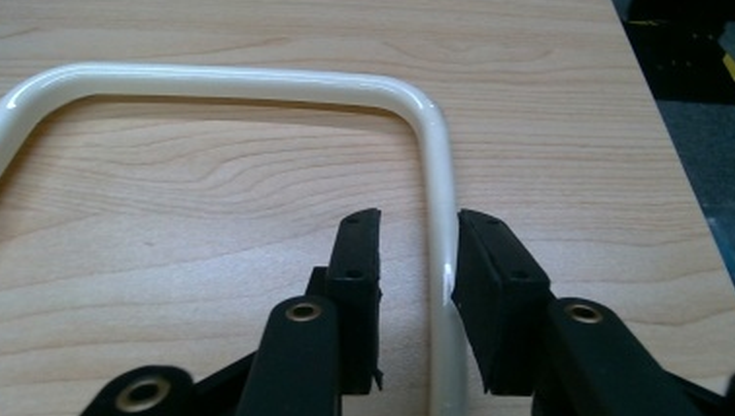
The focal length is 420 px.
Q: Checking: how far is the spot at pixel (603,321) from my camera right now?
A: 6.5 centimetres
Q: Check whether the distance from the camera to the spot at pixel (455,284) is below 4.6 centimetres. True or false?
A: false
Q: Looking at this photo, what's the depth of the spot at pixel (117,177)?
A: 15.6 centimetres
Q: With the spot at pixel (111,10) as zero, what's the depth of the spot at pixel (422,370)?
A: -8.7 centimetres
